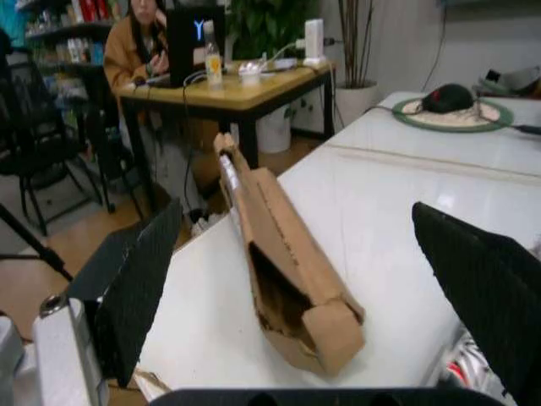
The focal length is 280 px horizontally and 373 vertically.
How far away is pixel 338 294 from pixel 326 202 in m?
0.164

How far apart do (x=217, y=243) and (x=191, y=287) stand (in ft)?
0.189

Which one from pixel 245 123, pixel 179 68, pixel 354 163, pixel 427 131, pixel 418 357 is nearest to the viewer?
pixel 418 357

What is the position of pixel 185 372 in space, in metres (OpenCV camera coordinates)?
(-0.060, 0.090, 0.194)

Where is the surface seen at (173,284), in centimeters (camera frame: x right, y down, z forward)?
(-9.3, 5.7, 26.3)

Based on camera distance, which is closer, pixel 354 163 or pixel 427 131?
pixel 354 163

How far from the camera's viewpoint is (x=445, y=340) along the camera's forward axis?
0.634ft

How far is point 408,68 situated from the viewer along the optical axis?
218.7 centimetres

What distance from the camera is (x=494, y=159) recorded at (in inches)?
15.34

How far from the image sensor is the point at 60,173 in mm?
2535

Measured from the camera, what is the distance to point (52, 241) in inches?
77.09

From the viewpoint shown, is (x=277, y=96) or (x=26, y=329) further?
(x=26, y=329)

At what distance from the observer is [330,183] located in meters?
0.386

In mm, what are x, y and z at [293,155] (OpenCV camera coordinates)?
(225, -357, 2594)

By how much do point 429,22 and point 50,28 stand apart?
325.0 centimetres

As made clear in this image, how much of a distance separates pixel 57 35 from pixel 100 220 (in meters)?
1.463

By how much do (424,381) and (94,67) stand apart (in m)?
2.478

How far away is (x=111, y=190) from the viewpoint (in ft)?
8.019

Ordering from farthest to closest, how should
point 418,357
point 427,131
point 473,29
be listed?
point 473,29
point 427,131
point 418,357

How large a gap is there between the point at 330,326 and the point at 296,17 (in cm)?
240.2

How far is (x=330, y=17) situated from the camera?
8.079 ft

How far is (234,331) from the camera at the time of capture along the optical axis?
0.216 metres
